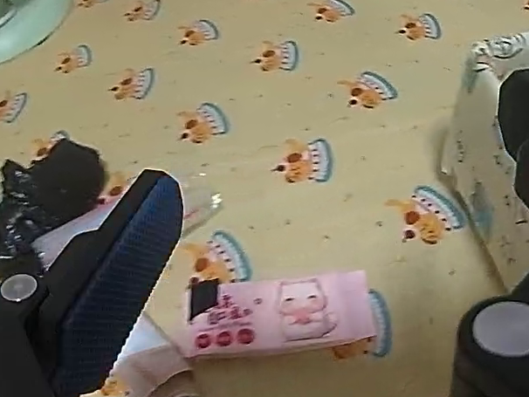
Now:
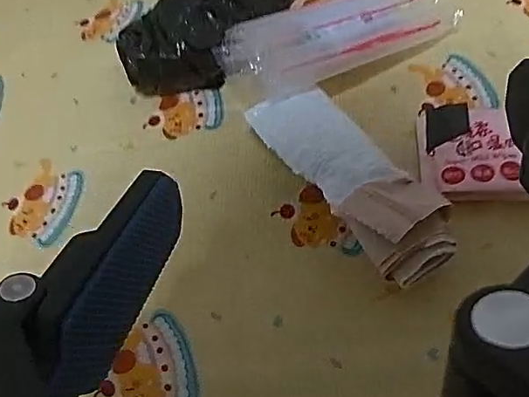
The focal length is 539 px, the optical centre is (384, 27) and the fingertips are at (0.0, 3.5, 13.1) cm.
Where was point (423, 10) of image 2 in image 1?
[198, 191]
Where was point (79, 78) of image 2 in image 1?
out of view
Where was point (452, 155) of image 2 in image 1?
[204, 324]
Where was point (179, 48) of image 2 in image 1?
[12, 251]
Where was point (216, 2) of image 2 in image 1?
[33, 210]
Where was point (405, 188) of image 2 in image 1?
[157, 357]
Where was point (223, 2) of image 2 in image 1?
[37, 210]
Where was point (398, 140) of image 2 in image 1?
[167, 313]
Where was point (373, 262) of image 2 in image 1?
out of view
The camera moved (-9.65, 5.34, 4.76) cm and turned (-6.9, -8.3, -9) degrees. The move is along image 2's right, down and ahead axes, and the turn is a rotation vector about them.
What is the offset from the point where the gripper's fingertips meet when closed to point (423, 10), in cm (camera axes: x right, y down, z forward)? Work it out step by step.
Same point in image 1: (198, 191)
Lens distortion: too large to triangulate
Estimated depth ≈ 24.0 cm
Right of the camera = (x - centre x) * depth / focal length = (423 - 384) * 24.0 / 539 = 1.7 cm
Down from the camera = (y - centre y) * depth / focal length = (10 - 27) * 24.0 / 539 = -0.8 cm
Offset = (right, down, depth) - fingertips = (1.7, -0.8, 24.0) - (0.0, 3.5, 13.1) = (1.7, -4.3, 10.9) cm
Between the fingers? no
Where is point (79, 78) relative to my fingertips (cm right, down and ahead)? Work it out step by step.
Same point in image 1: out of view, so can't triangulate
Estimated depth ≈ 22.8 cm
Right of the camera ≈ -14.6 cm
Down from the camera ≈ 2.5 cm
Offset = (right, down, depth) - fingertips = (-14.6, 2.5, 22.8) - (0.0, 3.5, 13.1) = (-14.6, -1.0, 9.7) cm
Between the fingers? no
